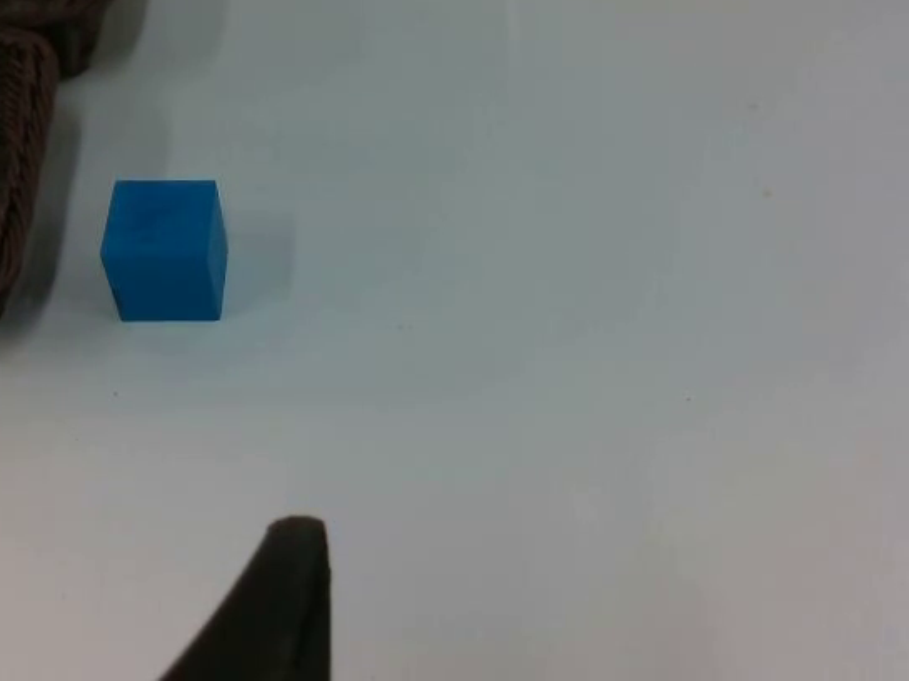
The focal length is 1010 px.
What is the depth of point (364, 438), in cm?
45.6
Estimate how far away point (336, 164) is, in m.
0.572
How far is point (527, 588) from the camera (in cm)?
41.0
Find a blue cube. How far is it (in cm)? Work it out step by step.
Pixel: (165, 237)
Edges: (165, 182), (165, 319)
Size in the image = 319 - 182 = 137 px
Real size ≈ 6.6 cm
Distance from the camera = focal length × real size / size in the image = 1010 × 6.6 / 137 = 48.7 cm
